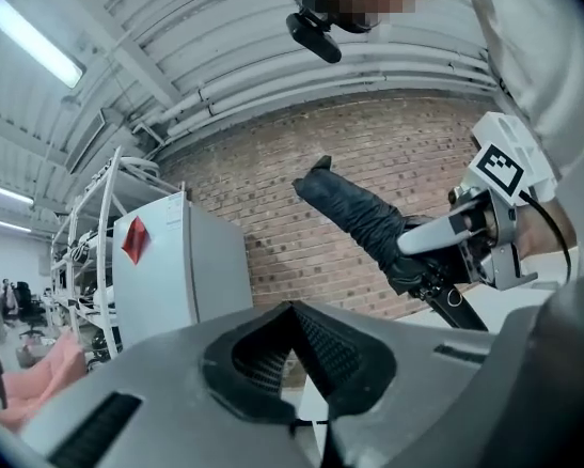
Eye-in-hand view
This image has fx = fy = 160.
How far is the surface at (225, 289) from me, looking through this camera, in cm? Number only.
69.3
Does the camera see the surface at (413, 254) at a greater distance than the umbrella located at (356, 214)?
nope
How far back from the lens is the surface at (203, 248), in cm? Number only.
59.5
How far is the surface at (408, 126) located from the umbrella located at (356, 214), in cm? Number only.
145.9
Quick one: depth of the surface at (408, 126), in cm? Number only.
99.9
